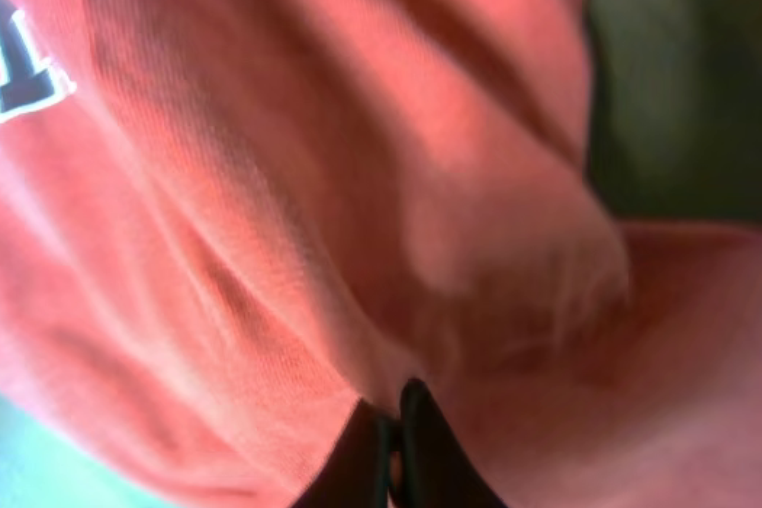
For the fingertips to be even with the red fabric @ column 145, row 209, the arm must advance 0.05 metres.
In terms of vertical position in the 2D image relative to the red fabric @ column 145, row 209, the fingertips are further down.
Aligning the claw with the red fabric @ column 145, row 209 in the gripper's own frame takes 0.07 metres left and 0.02 metres up.
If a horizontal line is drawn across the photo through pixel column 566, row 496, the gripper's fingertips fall above it.
